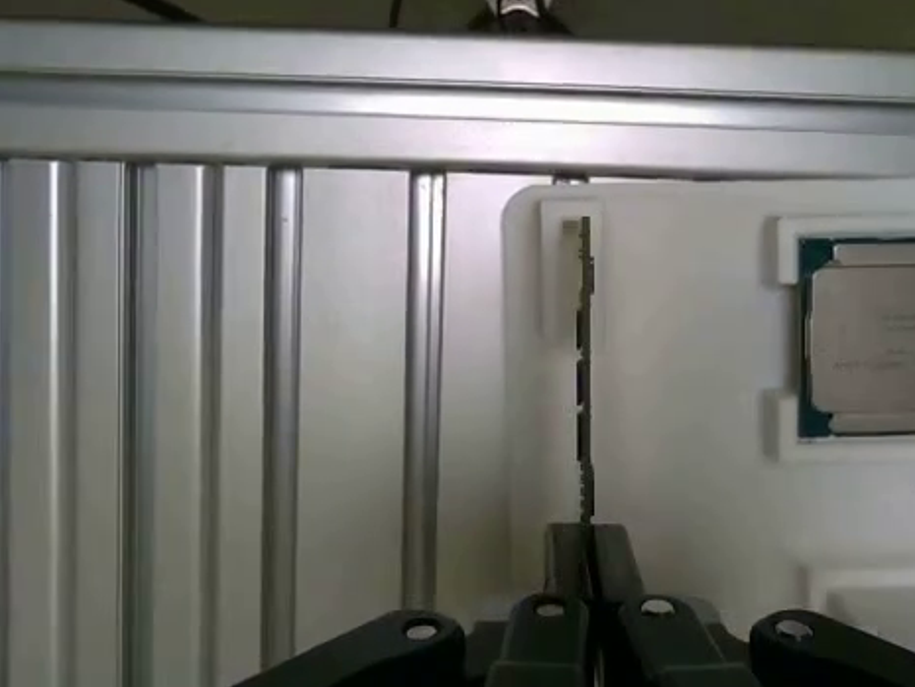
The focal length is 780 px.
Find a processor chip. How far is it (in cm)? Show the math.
Position in the image: (888, 312)
Endpoints: (885, 239), (885, 434)
Size in the image = 434 - 239 = 195 px
Real size ≈ 5.1 cm
Depth = focal length * real size / size in the image = 780 * 5.1 / 195 = 20.4 cm
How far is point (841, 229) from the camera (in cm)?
20.1
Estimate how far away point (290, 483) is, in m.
0.217
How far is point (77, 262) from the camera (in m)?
0.214
